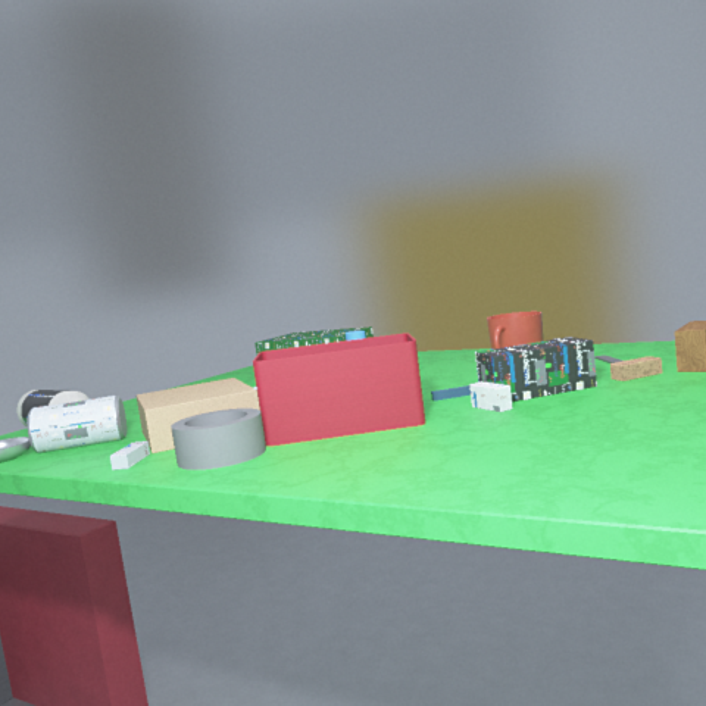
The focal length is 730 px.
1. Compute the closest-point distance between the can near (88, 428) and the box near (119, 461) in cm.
9.8cm
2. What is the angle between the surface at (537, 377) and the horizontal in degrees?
90 degrees
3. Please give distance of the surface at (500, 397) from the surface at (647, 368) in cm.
26.1cm
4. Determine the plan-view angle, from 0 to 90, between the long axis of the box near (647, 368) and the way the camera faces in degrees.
74 degrees
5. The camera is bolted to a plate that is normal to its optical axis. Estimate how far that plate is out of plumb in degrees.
7 degrees
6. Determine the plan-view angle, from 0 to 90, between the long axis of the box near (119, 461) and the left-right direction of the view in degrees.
82 degrees
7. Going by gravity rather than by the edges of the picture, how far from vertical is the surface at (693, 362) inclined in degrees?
0 degrees
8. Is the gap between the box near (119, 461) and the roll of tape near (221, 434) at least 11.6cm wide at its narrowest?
no
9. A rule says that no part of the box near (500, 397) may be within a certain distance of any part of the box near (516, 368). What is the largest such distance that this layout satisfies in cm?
0.7cm
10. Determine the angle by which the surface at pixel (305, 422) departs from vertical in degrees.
0 degrees
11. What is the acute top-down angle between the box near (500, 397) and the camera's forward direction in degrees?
27 degrees
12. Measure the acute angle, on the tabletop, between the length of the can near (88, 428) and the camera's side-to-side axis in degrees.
10 degrees
